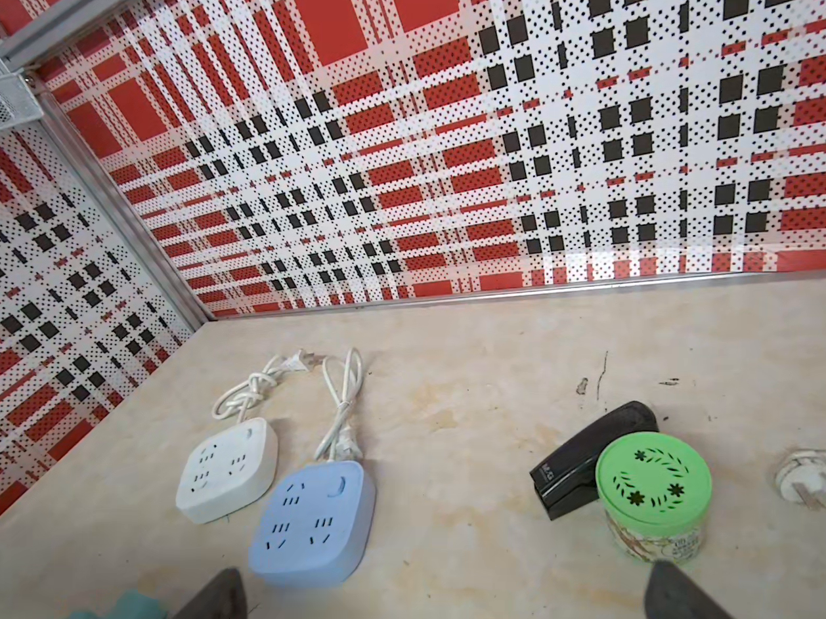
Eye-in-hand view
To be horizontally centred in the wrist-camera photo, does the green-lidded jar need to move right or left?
left
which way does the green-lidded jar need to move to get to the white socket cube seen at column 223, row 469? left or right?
left
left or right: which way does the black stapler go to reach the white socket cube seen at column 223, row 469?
left
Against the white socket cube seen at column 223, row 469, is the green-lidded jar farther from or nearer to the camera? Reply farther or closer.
closer
